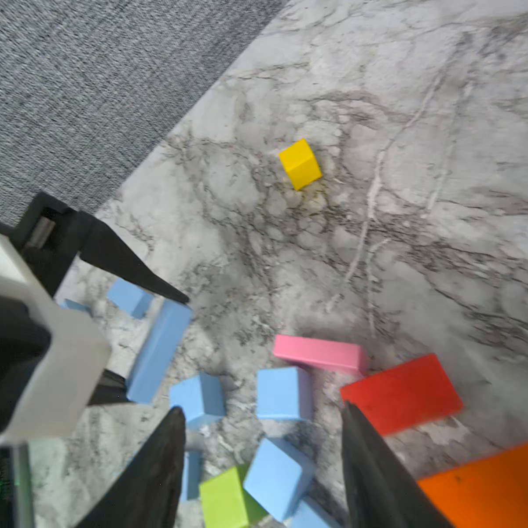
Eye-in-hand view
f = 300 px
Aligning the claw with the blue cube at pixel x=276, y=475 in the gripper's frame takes 0.7 cm right and 10.4 cm down.
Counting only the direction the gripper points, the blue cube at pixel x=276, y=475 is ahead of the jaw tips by 4.3 cm.
